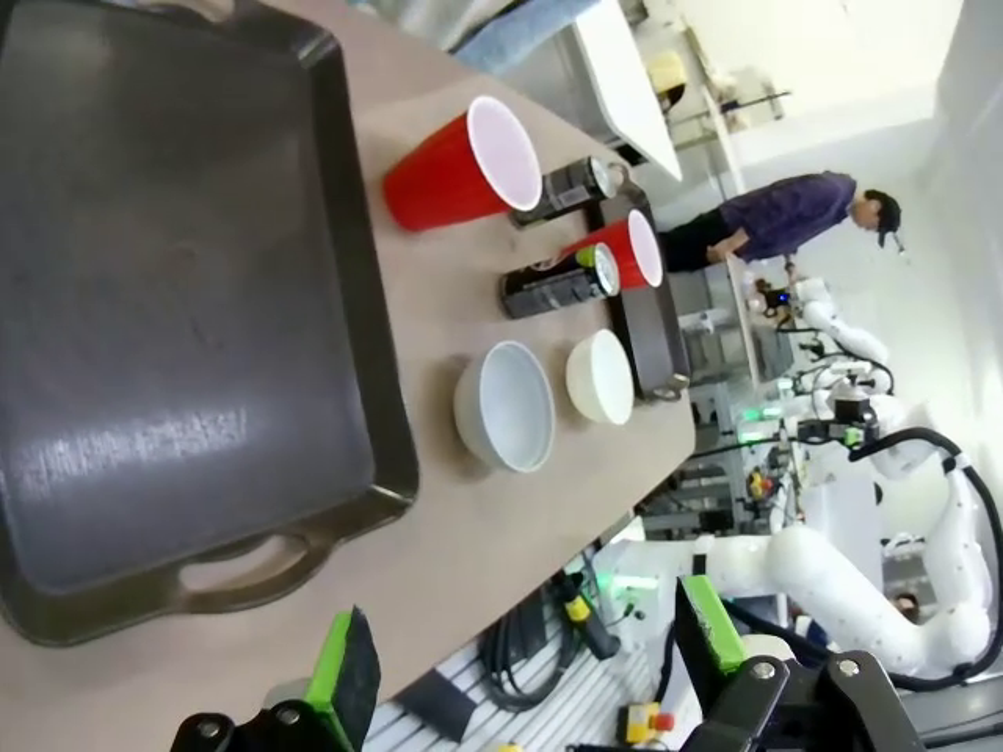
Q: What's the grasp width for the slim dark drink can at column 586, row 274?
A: Close to 4.4 centimetres.
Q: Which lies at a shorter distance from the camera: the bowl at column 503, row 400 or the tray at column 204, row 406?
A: The tray is nearer the lens.
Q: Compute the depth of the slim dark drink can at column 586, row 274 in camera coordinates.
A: Approximately 51.5 centimetres.
